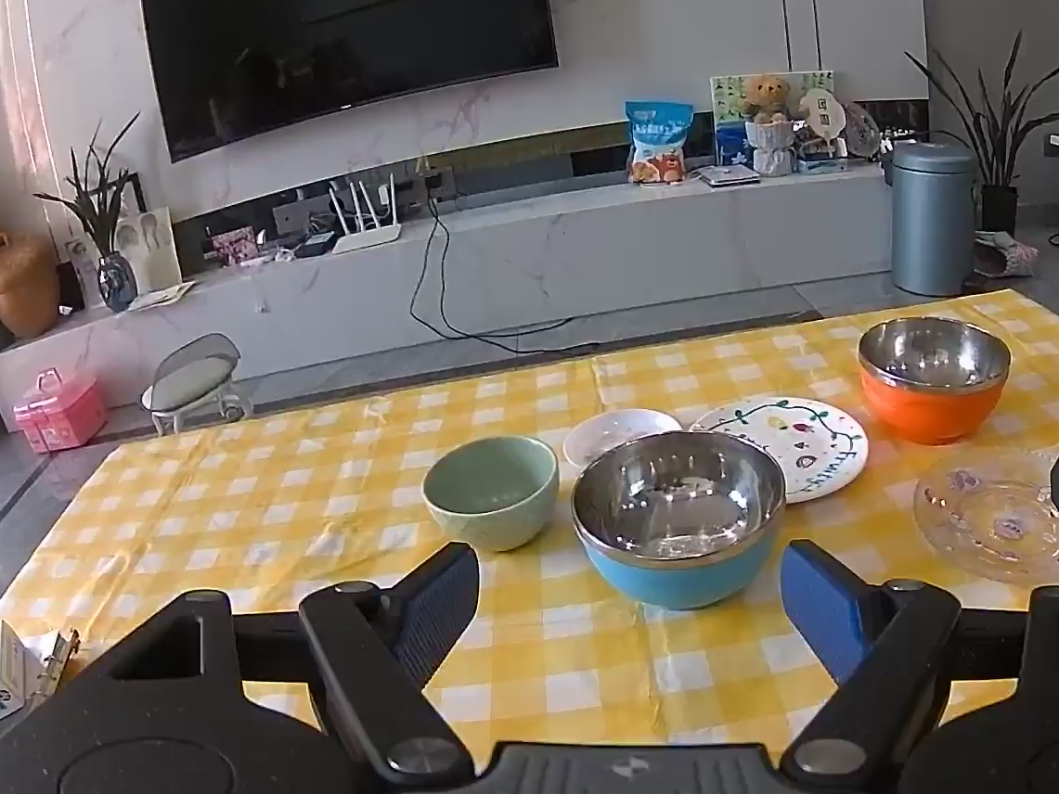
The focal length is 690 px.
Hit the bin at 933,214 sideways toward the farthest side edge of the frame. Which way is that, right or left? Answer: left
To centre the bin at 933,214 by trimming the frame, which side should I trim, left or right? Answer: left
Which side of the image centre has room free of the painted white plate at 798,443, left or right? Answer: left
